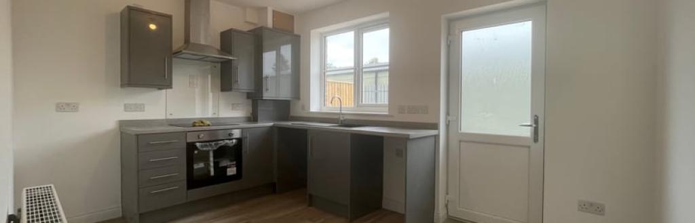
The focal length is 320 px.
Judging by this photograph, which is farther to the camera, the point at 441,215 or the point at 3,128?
the point at 441,215

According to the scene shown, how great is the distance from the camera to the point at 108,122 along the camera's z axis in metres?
3.07

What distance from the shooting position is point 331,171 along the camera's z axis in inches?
127

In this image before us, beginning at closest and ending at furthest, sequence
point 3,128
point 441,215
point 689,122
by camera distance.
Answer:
1. point 3,128
2. point 689,122
3. point 441,215

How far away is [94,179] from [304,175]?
2183mm

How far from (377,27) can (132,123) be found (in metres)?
2.78

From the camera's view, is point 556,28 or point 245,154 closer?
point 556,28

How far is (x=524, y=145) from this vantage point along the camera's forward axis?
2.68 m

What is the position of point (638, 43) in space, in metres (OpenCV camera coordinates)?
(1.93, -0.45, 2.14)

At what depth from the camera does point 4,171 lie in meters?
1.13

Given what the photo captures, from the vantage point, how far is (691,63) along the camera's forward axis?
158 centimetres

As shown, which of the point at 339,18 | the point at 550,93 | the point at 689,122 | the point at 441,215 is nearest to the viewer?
the point at 689,122

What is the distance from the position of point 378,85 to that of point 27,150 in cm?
326

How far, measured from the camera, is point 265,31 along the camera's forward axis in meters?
3.94

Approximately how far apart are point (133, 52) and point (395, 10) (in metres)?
2.55

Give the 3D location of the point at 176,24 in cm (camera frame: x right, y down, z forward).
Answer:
(-186, -95, 349)

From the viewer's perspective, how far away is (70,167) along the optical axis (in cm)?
288

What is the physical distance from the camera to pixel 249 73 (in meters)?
3.92

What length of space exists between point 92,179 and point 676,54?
448 cm

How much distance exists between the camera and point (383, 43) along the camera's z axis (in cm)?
369

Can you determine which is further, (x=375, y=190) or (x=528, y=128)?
(x=375, y=190)

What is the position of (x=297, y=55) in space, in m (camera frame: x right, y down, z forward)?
(-0.68, -0.77, 4.40)

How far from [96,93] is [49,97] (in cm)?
32
